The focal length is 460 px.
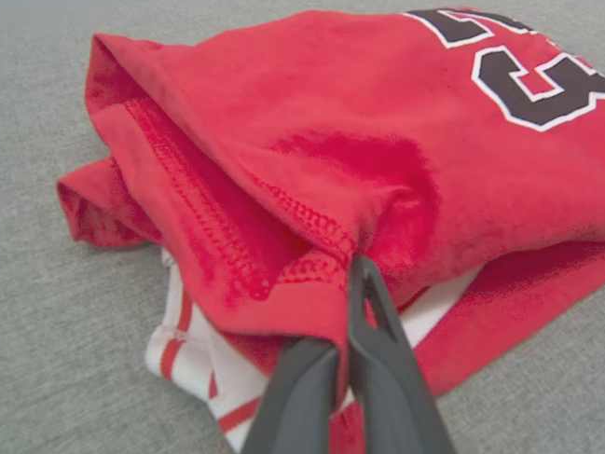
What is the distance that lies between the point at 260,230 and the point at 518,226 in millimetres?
73

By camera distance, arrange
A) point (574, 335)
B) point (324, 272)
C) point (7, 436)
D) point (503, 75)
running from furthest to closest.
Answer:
point (503, 75)
point (574, 335)
point (7, 436)
point (324, 272)

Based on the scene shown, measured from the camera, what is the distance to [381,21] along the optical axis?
0.624 feet

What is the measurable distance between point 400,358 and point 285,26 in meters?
0.158

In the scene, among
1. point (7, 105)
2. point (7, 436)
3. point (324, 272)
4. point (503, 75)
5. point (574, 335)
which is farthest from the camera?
point (7, 105)

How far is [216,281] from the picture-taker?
0.351 ft

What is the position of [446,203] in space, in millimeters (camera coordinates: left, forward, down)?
(-39, 119, -6)

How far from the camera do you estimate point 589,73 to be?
0.183 metres

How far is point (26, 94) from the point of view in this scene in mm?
226

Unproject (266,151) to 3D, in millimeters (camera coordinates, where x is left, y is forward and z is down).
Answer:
(10, 131, -21)

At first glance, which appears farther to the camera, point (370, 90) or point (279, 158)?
point (370, 90)

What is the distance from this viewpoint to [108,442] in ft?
0.395

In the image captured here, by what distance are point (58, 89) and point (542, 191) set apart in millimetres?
217

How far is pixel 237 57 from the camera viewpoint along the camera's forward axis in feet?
0.580

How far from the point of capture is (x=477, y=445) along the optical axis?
0.121m

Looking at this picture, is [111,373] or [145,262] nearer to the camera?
[111,373]

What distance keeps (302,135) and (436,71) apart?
71 mm

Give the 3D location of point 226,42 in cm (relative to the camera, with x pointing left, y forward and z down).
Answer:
(2.9, 18.5, -7.2)

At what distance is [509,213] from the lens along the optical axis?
125 mm

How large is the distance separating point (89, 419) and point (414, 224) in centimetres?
10.0

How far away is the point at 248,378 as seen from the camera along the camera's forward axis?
0.356ft

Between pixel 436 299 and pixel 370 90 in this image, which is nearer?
pixel 436 299

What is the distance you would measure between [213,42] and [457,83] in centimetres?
9.7
